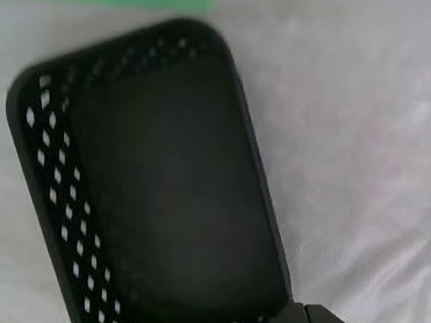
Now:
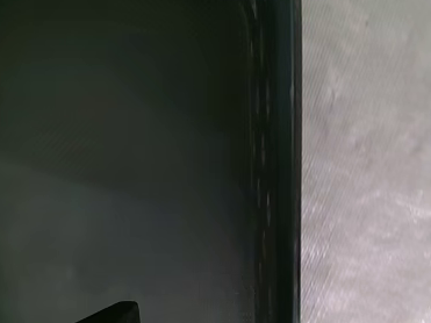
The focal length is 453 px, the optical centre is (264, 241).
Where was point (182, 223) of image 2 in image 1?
[227, 174]
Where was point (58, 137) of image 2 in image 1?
[166, 146]
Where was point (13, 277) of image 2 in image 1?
[155, 217]
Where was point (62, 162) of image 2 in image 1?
[169, 157]
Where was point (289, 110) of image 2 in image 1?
[240, 100]
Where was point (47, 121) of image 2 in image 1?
[160, 140]
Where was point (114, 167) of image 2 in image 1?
[191, 154]
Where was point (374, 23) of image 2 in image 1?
[293, 59]
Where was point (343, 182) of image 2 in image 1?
[299, 136]
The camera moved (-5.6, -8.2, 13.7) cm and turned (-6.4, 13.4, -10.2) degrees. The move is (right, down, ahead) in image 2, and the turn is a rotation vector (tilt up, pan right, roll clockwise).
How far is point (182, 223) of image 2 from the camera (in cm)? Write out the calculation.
Same point in image 1: (227, 174)
Lens distortion: small
With the camera's turn undone = (227, 174) rotated by (6.4, -13.4, 10.2) degrees = (133, 101)
Parallax in y = 101 − 223 = -122 px
Pixels from centre = 101 − 241 = -140 px
Depth = (focal length × move down − pixels from centre × move ahead) / parallax = (453 × (-8.2) − (-140) × 13.7) / (-122) = (-3714.6 − (-1918)) / (-122) = -1796.6 / (-122) = 14.7 cm
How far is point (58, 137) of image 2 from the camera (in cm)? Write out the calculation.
Same point in image 1: (166, 146)
Lens distortion: small
With the camera's turn undone = (166, 146) rotated by (6.4, -13.4, 10.2) degrees = (68, 54)
Parallax in y = 54 − 137 = -83 px
Pixels from centre = 54 − 241 = -187 px
Depth = (focal length × move down − pixels from centre × move ahead) / parallax = (453 × (-8.2) − (-187) × 13.7) / (-83) = (-3714.6 − (-2561.9)) / (-83) = -1152.7 / (-83) = 13.9 cm
